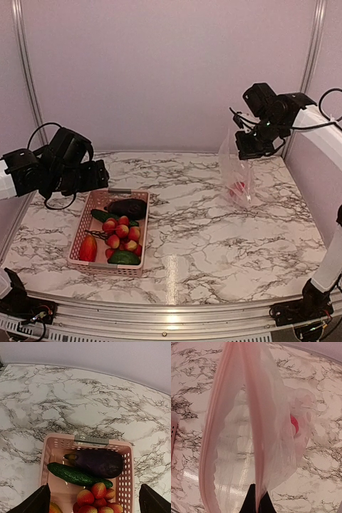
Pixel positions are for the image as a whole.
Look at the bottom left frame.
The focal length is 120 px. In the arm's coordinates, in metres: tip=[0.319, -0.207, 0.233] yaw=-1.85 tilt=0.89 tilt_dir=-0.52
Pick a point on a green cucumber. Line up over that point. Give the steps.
Green cucumber: pixel (73, 473)
Spot straight below the gripper: (71, 484)
Offset right in the image ≈ 0.001 m
Offset up in the image ≈ 0.026 m
Image right, in the arm's axes = (cos(yaw), sin(yaw)) = (cos(-1.85), sin(-1.85)) = (-0.276, -0.961)
Image up, in the arm's axes = (-sin(yaw), cos(yaw)) = (0.961, -0.276)
Move = offset right × image right + offset up × image up = 0.001 × (-0.276, -0.961) + 0.026 × (0.961, -0.276) = (0.025, -0.008) m
New position = tip + move = (0.319, -0.207) + (0.025, -0.008) = (0.344, -0.215) m
Length of the move = √(0.025² + (-0.008)²) = 0.026 m
Lined up before moving (within 0.02 m)? 0.026 ≥ 0.02, so no
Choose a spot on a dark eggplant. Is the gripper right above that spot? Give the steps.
Dark eggplant: pixel (97, 462)
Spot straight below the gripper: (71, 484)
Offset right in the image ≈ 0.054 m
Offset up in the image ≈ 0.053 m
Image right, in the arm's axes = (cos(yaw), sin(yaw)) = (cos(-1.85), sin(-1.85)) = (-0.276, -0.961)
Image up, in the arm's axes = (-sin(yaw), cos(yaw)) = (0.961, -0.276)
Move = offset right × image right + offset up × image up = 0.054 × (-0.276, -0.961) + 0.053 × (0.961, -0.276) = (0.036, -0.067) m
New position = tip + move = (0.319, -0.207) + (0.036, -0.067) = (0.355, -0.274) m
Length of the move = √(0.036² + (-0.067)²) = 0.076 m
Lined up (within 0.02 m)? 0.076 ≥ 0.02, so no
